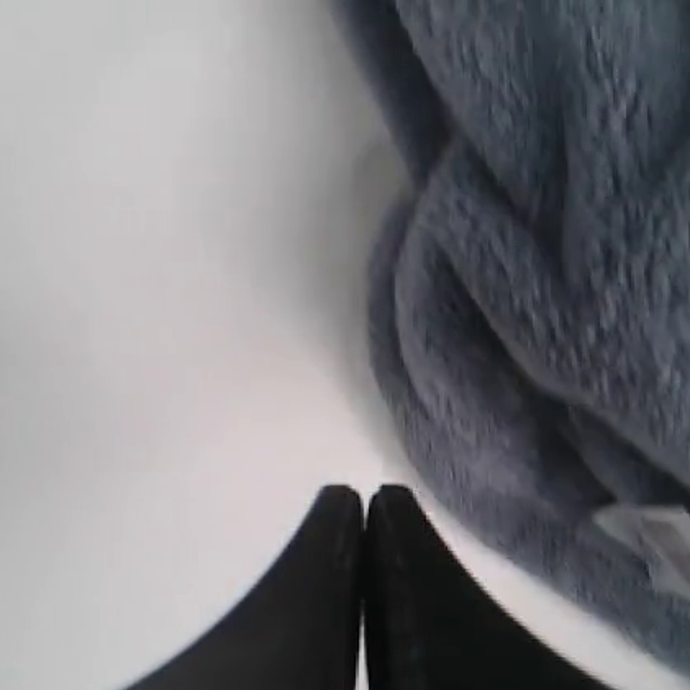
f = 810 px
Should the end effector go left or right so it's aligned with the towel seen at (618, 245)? right
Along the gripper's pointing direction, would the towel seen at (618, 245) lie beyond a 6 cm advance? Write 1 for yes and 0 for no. 0
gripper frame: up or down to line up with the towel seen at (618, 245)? up
